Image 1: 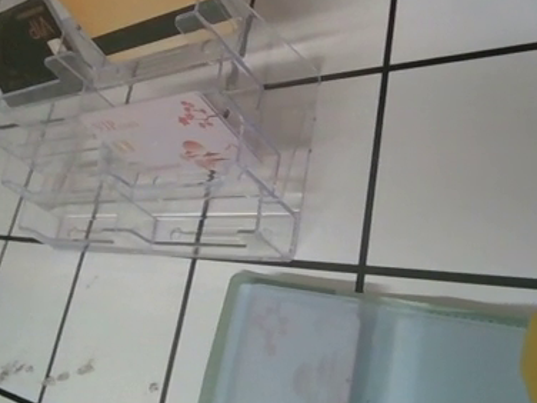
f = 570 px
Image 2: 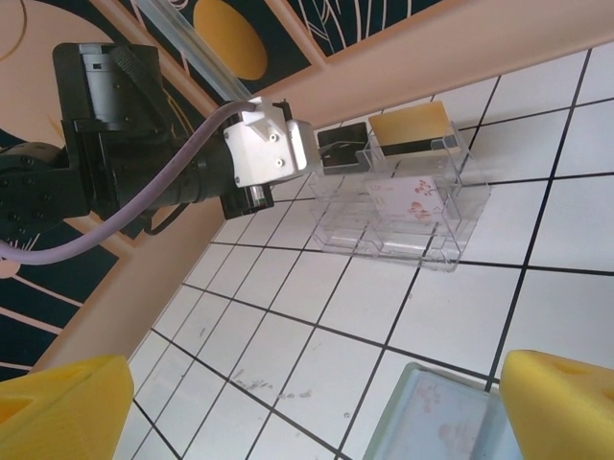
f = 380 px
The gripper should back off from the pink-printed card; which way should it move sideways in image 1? Right
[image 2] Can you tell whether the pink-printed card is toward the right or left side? Right
